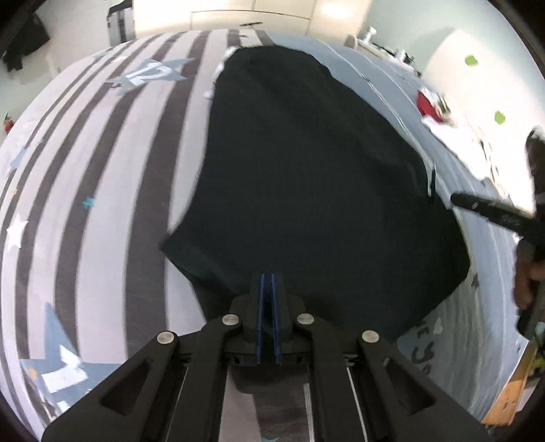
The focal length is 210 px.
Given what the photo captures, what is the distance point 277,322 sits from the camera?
72mm

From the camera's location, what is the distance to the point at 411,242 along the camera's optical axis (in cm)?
18.6

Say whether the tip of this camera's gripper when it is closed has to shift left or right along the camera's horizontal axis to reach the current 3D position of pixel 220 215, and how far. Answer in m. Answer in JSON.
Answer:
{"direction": "left", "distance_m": 0.040}

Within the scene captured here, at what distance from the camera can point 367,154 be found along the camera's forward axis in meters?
0.221

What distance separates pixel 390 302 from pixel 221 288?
0.140 m

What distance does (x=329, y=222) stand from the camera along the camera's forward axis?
175mm

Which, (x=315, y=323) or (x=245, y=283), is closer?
(x=315, y=323)

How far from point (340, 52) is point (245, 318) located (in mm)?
772

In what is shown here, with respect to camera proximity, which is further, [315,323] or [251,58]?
[251,58]

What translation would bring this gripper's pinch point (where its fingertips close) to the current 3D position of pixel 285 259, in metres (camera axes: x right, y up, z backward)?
(0.010, 0.007, -0.025)

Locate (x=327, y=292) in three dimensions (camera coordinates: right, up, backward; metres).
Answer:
(0.042, -0.053, -0.150)

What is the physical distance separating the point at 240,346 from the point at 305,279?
0.094 m

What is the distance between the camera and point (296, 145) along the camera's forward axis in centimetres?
20.6

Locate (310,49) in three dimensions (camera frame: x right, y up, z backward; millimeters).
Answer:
(113, 508, -461)

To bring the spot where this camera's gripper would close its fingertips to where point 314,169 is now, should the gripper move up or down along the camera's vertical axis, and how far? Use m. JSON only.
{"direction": "up", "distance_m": 0.085}

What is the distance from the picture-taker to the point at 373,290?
157 mm

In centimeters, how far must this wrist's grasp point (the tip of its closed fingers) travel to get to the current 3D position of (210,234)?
5.9

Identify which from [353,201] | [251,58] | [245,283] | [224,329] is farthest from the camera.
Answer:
[251,58]

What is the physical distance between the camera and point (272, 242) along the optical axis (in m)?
0.161

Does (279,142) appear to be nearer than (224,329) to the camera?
No

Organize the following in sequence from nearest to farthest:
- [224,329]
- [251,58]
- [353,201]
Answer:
1. [224,329]
2. [353,201]
3. [251,58]

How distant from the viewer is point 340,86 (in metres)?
0.289

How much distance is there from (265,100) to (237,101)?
33 mm

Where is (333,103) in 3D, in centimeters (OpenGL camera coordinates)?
(8.5, 16.2, -24.9)

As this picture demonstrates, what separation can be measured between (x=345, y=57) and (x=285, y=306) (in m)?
0.726

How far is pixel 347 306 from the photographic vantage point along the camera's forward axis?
5.79 inches

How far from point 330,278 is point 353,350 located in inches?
3.74
